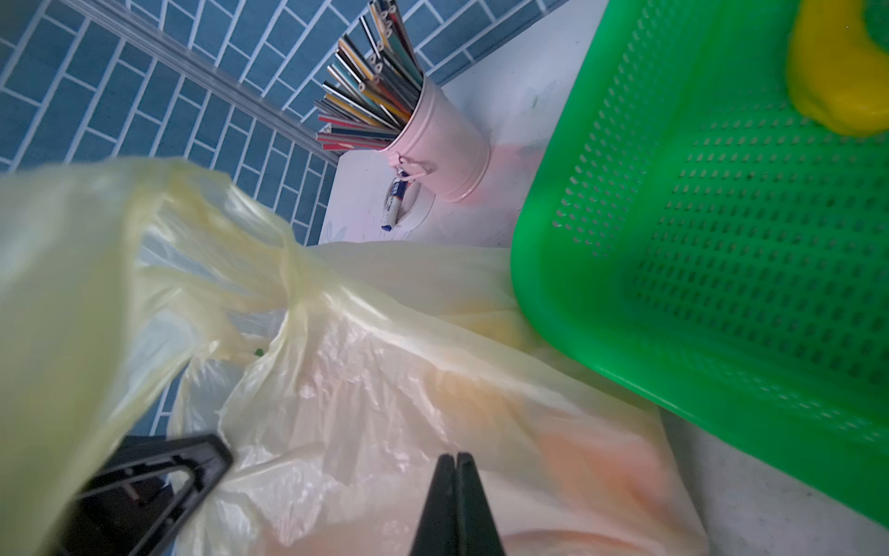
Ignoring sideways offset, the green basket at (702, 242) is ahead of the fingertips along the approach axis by 0.143 metres.
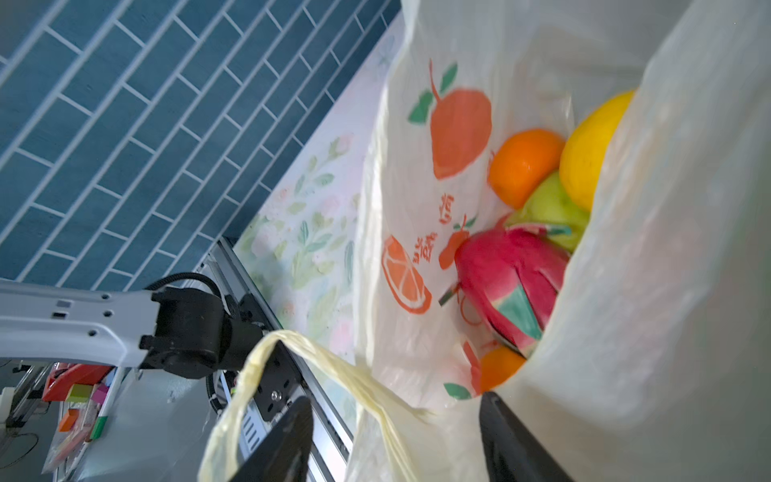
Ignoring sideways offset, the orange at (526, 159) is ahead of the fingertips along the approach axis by 0.196 metres.
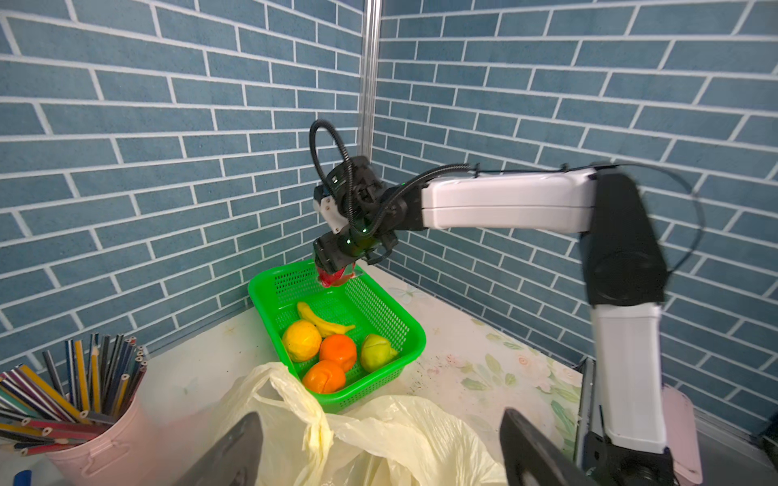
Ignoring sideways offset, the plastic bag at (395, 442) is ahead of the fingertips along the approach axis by 0.114 metres.
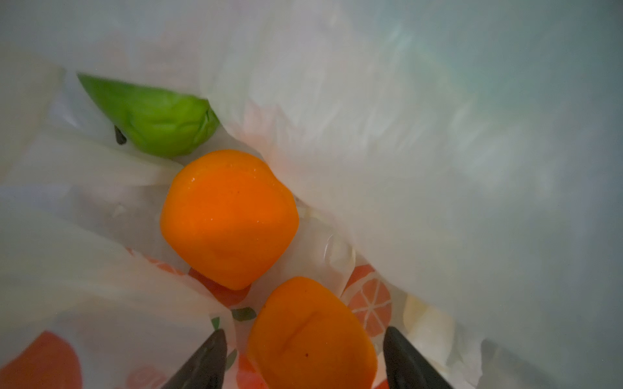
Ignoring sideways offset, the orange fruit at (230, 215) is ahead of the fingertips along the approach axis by 0.042 metres.
